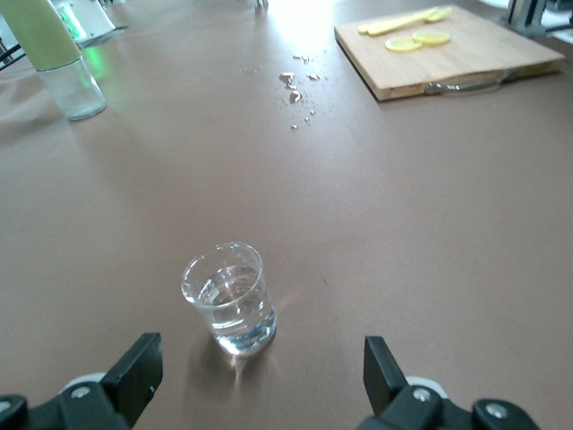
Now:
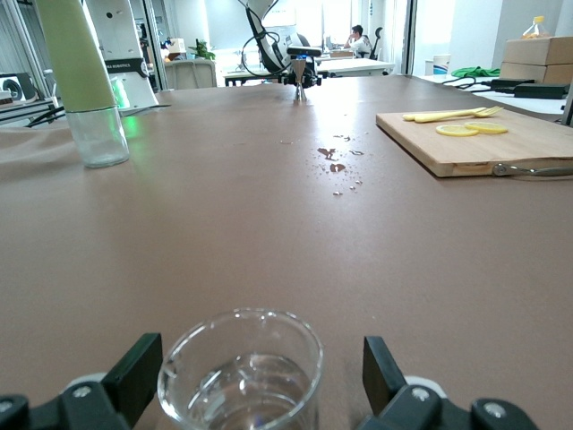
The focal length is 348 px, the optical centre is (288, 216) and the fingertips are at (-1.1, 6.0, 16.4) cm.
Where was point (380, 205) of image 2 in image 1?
[328, 136]
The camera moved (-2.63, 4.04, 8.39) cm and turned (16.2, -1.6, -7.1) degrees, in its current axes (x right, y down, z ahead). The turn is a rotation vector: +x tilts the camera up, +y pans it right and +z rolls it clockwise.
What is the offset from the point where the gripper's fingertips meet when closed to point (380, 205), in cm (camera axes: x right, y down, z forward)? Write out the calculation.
Match in image 1: (328, 136)
Lens distortion: small
Without the rotation = (328, 136) rotated by (-16.2, 1.6, 7.1) degrees = (340, 241)
Shift in x = 340 - 380 = -40 px
Pixels from centre = 340 - 288 = 52 px
Depth = (focal length * move right - pixels from centre * move ahead) / shift = (348 * (-2.63) - 52 * 8.39) / (-40) = (-915.24 - 436.28) / (-40) = -1351.52 / (-40) = 33.8 cm
Right of the camera = (x - centre x) * depth / focal length = (380 - 288) * 33.8 / 348 = 8.9 cm
Down from the camera = (y - centre y) * depth / focal length = (205 - 216) * 33.8 / 348 = -1.1 cm
Offset = (right, down, depth) - fingertips = (8.9, -1.1, 33.8) - (-1.1, 6.0, 16.4) = (10.0, -7.1, 17.4) cm
Between the fingers? no
